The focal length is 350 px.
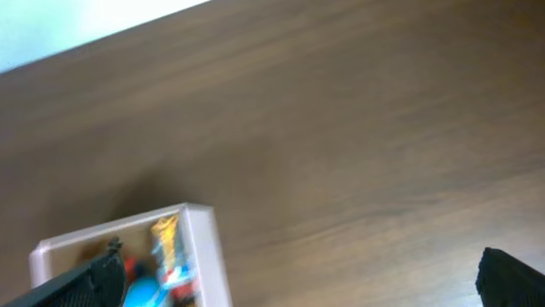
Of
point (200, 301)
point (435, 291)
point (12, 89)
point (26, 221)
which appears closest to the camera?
point (200, 301)

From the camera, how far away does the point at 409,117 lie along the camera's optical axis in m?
0.49

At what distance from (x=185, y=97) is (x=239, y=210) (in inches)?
7.83

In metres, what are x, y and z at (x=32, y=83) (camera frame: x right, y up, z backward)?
(-0.409, 0.119, -0.610)

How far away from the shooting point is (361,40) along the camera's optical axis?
52.6 cm

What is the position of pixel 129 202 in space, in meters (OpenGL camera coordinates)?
(-0.214, -0.074, -0.538)

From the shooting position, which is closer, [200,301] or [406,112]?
[200,301]

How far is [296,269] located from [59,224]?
0.37 metres

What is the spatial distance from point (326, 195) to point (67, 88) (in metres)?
0.46

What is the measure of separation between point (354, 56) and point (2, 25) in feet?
1.74

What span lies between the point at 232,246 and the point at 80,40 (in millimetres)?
439

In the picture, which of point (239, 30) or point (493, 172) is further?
point (239, 30)

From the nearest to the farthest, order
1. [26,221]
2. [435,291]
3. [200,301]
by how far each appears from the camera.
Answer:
[200,301], [435,291], [26,221]

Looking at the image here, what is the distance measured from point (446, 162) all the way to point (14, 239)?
25.80 inches

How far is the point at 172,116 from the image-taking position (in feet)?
1.82

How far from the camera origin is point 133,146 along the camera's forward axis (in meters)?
0.56

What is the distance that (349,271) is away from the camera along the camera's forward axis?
1.529 ft

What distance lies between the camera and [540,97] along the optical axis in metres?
0.47

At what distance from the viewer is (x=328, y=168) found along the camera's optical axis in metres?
0.50

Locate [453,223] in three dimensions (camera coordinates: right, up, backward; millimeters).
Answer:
(244, -94, -454)

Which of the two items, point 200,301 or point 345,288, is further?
point 345,288

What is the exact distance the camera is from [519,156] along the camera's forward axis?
45.5 cm

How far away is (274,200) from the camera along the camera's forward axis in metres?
0.50
